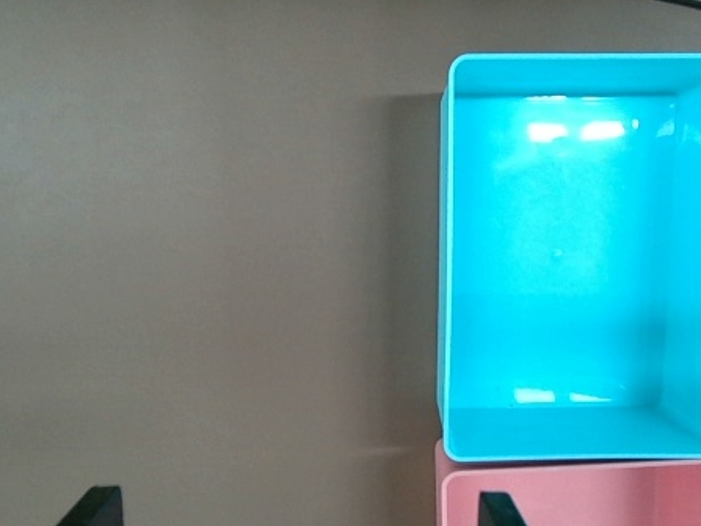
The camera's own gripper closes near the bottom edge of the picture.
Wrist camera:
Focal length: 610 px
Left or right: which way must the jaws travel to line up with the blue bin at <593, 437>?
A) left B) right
B)
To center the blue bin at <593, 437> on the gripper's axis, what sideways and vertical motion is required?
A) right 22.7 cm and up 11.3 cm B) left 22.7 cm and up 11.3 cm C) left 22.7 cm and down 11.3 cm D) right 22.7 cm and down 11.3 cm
D)
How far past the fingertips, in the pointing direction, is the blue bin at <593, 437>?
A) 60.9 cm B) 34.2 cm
B)
